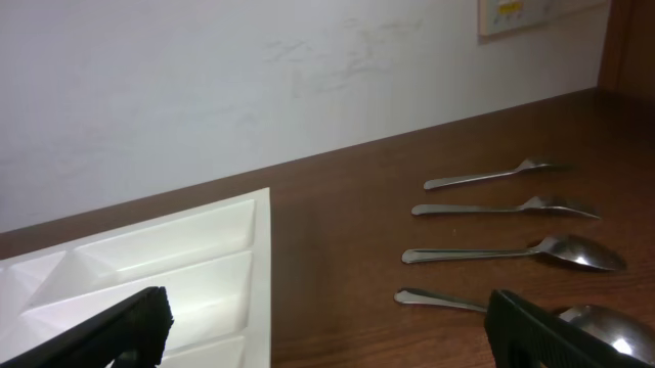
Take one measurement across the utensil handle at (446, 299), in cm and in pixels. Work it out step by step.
Actual size ≈ 6.6 cm
Opposite edges: (395, 294), (475, 303)
Apparent size = sqrt((475 - 395)^2 + (303 - 294)^2) = 81 px
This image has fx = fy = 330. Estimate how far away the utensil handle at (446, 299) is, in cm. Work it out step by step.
Distance = focal length * actual size / apparent size = 330 * 6.6 / 81 = 26.9 cm
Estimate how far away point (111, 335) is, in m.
0.070
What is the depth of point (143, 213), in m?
0.555
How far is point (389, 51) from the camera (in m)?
0.546
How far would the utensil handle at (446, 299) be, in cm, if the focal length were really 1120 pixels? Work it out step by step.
Distance = focal length * actual size / apparent size = 1120 * 6.6 / 81 = 91.3 cm
